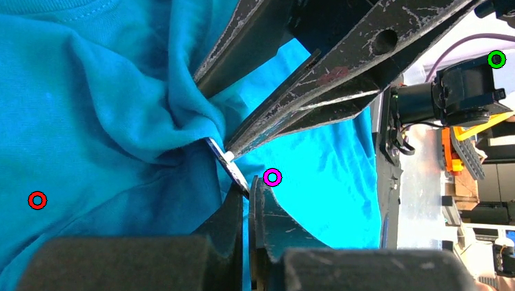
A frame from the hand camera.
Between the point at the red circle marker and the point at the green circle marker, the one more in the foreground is the point at the red circle marker.
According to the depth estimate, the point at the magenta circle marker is 22.7 centimetres from the camera.
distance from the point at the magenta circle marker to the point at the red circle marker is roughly 15.2 centimetres
